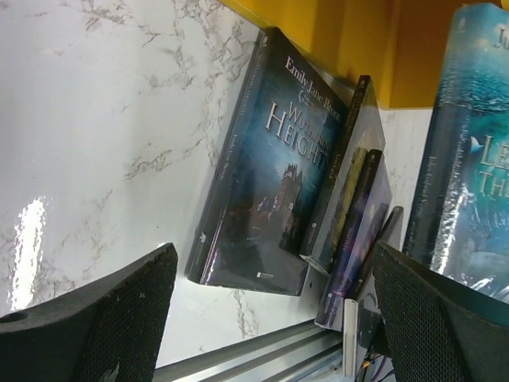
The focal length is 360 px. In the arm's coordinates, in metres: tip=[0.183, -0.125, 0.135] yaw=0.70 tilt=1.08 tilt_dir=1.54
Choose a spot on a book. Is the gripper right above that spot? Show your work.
Book: at (288, 121)
Going straight down, the gripper lands at: (115, 209)
Error right in the picture ≈ 0.152 m
Error up in the picture ≈ 0.060 m
Picture right, in the arm's axes = (cos(yaw), sin(yaw)) = (cos(0.70), sin(0.70)) = (0.765, 0.644)
Picture up, in the arm's axes = (-sin(yaw), cos(yaw)) = (-0.644, 0.765)
Move = error right × picture right + error up × picture up = 0.152 × (0.765, 0.644) + 0.060 × (-0.644, 0.765) = (0.078, 0.144) m
Goal = tip + move = (0.183, -0.125) + (0.078, 0.144) = (0.261, 0.019) m
Distance to move = √(0.078² + 0.144²) = 0.164 m
Lined up (within 0.02 m)? 0.164 ≥ 0.02, so no
